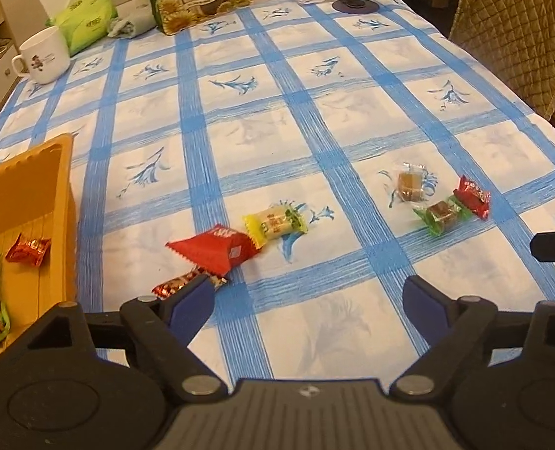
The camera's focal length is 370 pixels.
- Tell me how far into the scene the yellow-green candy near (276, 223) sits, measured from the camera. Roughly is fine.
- around 280 millimetres
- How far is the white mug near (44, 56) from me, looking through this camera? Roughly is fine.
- around 481 millimetres
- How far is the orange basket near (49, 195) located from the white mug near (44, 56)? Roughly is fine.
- around 348 millimetres
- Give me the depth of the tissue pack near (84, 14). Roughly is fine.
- around 557 millimetres
